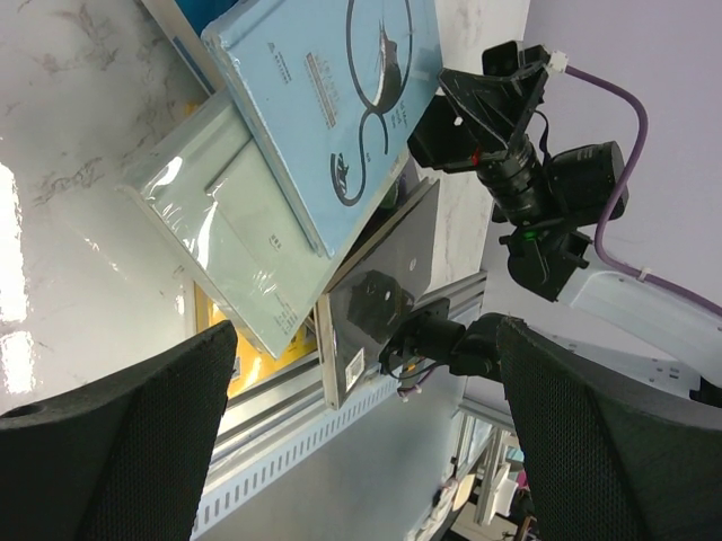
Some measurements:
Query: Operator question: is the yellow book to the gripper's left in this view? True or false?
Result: True.
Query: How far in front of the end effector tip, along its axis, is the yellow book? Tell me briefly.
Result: 9.0 cm from the fingertips.
